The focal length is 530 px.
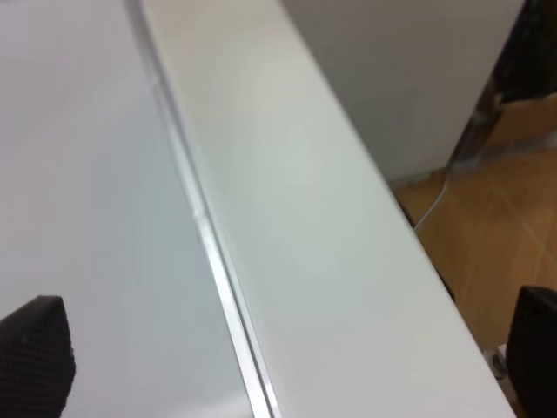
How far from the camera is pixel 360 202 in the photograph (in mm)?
445

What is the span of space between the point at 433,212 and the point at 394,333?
975 millimetres

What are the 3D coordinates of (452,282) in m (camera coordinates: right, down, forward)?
(0.383, 0.162, 1.186)

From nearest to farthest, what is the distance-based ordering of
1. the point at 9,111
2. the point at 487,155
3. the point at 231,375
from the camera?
the point at 231,375 < the point at 9,111 < the point at 487,155

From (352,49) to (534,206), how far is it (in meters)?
0.746

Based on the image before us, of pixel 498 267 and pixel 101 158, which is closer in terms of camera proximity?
pixel 101 158

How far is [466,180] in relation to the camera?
1366mm

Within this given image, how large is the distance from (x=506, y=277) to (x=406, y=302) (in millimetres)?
917

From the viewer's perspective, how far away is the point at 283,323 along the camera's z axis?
37.3 centimetres

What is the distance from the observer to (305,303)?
15.12 inches

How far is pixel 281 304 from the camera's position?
15.06 inches

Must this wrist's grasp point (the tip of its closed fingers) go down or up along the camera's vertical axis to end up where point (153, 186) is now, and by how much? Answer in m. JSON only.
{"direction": "up", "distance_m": 0.049}

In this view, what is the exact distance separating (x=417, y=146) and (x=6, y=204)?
2.996ft

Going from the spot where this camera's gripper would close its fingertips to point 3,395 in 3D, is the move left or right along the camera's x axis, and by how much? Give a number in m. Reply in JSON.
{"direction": "left", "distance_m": 0.049}

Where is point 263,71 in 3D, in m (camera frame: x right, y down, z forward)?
(-0.018, -0.140, 0.540)

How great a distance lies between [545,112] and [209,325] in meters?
1.103

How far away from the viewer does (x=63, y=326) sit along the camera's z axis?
114 millimetres

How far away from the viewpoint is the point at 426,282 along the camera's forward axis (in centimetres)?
40.1

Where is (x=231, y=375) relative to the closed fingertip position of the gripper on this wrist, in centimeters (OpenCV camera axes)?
(-3.5, 8.0, 23.1)

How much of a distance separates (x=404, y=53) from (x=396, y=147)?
11.29 inches

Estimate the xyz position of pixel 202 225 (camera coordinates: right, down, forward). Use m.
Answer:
(-0.063, 0.013, 0.425)

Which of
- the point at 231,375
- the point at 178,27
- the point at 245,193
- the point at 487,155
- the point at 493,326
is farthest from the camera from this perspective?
the point at 487,155

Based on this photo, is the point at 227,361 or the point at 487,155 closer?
the point at 227,361

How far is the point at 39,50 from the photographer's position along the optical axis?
1.792 feet

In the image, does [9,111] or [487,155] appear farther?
[487,155]

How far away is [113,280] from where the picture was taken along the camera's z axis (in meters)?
0.389

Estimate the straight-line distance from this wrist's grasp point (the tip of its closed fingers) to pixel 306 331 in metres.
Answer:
0.257
